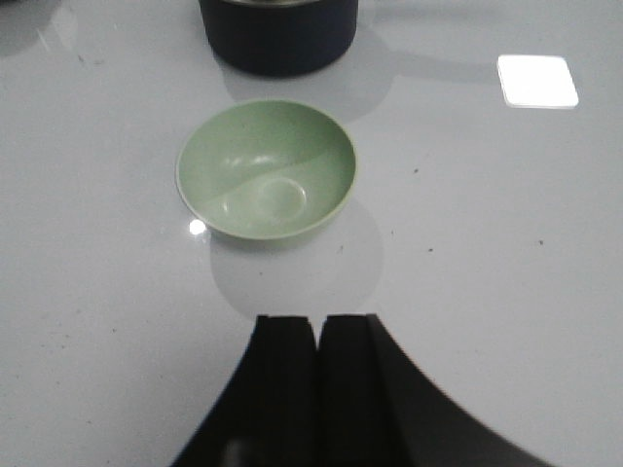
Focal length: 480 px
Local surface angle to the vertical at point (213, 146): 32°
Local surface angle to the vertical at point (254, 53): 5°
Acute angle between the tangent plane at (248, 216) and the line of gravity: 73°
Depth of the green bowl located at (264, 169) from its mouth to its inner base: 5 cm
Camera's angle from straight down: 33°
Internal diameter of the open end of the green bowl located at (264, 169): 12 cm
